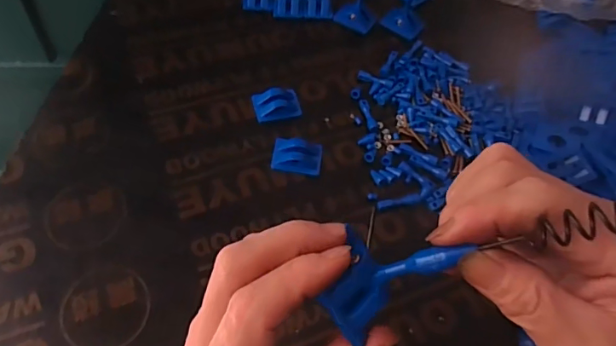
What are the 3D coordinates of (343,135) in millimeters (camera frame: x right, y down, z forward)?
(35, -37, 471)

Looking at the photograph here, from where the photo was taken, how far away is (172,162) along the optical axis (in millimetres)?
430

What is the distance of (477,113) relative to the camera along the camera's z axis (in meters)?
0.491

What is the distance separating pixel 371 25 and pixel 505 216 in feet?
1.364

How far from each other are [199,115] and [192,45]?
99 millimetres

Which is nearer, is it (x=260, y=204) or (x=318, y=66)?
(x=260, y=204)

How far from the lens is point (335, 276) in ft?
0.626

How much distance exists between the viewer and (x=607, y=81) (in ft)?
1.702

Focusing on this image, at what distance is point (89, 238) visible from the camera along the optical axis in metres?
0.384

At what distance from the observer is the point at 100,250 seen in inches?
15.00

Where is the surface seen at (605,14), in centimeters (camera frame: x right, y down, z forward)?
(34.9, -18.7, 57.3)

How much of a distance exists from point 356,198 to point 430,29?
26.4cm

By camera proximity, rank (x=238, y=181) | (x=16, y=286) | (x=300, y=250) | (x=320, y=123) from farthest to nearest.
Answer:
(x=320, y=123) → (x=238, y=181) → (x=16, y=286) → (x=300, y=250)

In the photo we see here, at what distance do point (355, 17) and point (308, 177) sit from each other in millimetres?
216

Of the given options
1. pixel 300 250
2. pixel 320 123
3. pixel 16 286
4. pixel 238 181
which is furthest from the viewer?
pixel 320 123

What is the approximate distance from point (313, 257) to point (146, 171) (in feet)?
0.896

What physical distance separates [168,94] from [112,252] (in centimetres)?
16.6

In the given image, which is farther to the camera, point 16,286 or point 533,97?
point 533,97

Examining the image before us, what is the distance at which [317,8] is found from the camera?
556mm

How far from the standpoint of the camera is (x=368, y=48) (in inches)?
21.10

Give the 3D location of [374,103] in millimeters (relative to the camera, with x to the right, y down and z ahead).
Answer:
(67, -71, 492)

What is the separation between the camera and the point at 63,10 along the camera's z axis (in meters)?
0.861

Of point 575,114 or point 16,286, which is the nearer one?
point 16,286
